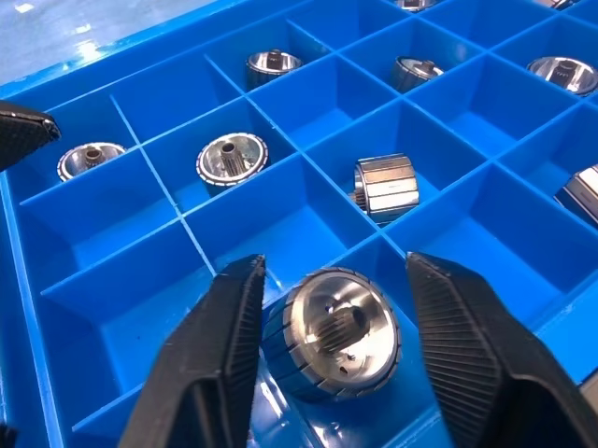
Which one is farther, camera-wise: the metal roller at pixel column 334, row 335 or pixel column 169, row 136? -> pixel column 169, row 136
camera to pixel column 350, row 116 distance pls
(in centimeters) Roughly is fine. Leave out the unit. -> 22
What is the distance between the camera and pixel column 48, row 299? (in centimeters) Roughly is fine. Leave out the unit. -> 13
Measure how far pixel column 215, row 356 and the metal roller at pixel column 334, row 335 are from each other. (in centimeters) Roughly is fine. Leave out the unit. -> 6
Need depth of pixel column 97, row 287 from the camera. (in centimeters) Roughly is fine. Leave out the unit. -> 14
